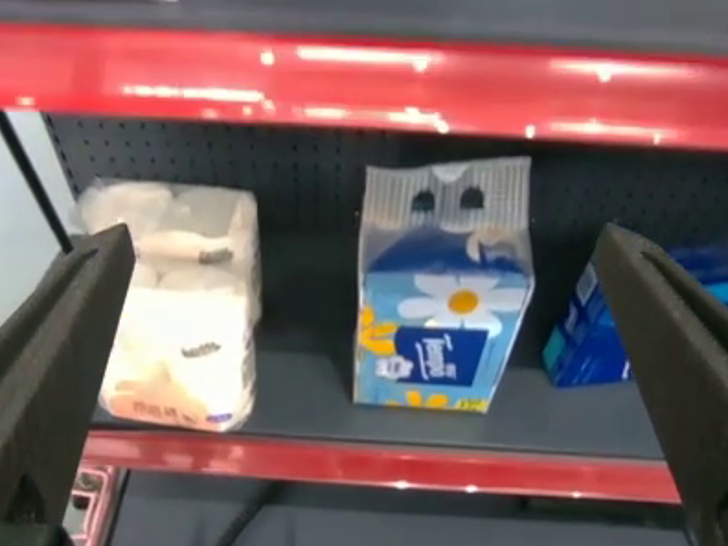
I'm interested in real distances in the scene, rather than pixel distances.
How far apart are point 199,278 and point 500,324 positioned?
0.841 feet

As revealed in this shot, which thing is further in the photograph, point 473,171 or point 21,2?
point 473,171

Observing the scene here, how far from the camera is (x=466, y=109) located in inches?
11.45

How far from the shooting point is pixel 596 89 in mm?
289

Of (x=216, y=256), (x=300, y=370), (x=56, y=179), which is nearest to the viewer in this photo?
(x=216, y=256)

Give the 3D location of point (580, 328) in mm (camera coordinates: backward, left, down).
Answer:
(-588, -201, 52)

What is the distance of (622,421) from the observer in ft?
2.060

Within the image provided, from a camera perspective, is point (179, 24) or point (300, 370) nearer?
point (179, 24)

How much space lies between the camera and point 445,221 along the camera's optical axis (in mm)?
495

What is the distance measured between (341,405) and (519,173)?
0.285 metres

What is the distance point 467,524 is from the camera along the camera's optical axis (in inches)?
36.77

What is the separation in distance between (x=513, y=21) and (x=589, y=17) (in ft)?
0.125

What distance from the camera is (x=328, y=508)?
93.9 centimetres

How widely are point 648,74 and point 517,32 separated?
0.062m

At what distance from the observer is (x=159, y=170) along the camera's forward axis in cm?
70.2

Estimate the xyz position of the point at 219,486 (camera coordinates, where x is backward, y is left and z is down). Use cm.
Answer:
(-95.2, 22.7, 33.7)

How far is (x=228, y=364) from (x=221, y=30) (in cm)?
31.6

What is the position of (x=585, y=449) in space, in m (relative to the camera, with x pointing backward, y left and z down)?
(-0.603, -0.211, 0.169)

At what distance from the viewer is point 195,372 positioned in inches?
20.53

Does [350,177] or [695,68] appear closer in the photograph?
[695,68]

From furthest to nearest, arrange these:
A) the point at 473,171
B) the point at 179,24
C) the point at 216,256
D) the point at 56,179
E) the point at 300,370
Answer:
the point at 56,179 > the point at 300,370 > the point at 216,256 > the point at 473,171 > the point at 179,24

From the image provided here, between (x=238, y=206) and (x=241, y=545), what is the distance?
1.886 ft

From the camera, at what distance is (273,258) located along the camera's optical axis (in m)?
0.734
